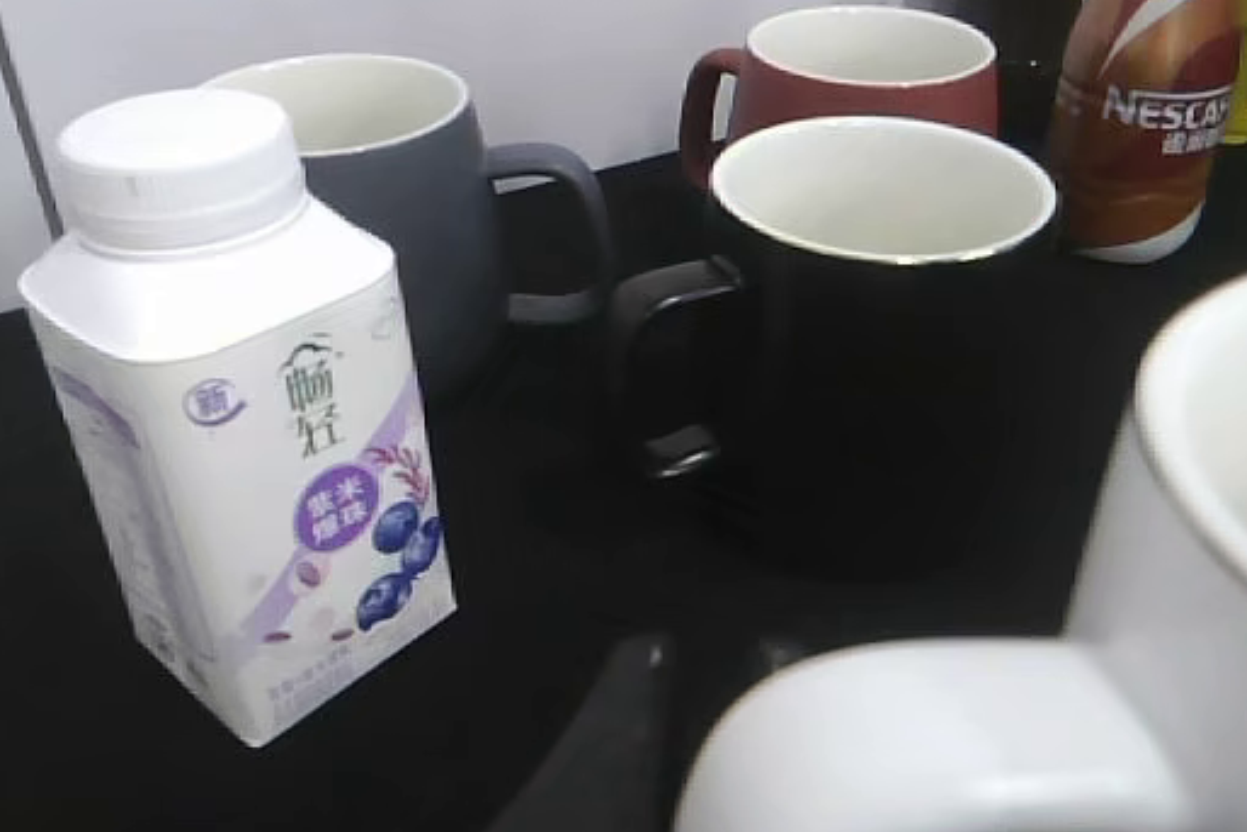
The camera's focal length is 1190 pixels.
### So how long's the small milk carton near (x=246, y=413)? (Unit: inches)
It's about 5 in long.

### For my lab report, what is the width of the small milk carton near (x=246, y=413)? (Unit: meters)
0.07 m or so.

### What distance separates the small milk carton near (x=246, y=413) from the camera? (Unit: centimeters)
The small milk carton near (x=246, y=413) sits about 21 cm away.

